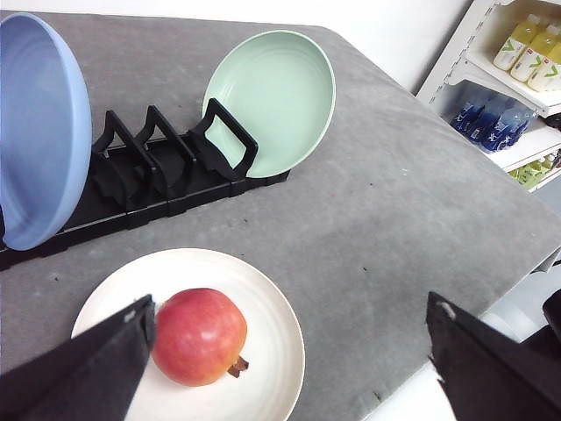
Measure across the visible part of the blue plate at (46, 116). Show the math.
True size ~ 17.2 cm
Edges: (46, 24), (46, 239)
Apparent size = 239 - 24 = 215 px
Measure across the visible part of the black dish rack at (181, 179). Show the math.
True size ~ 13.2 cm
Edges: (110, 111), (145, 224)
Apparent size = sqrt((145 - 110)**2 + (224 - 111)**2) = 118 px
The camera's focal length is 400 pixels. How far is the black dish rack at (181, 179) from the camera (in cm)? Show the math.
Depth = focal length * true size / apparent size = 400 * 13.2 / 118 = 44.7 cm
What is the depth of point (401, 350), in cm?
46.0
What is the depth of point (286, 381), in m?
0.368
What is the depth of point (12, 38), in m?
0.365
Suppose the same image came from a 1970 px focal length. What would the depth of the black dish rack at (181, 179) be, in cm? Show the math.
Depth = focal length * true size / apparent size = 1970 * 13.2 / 118 = 220.4 cm
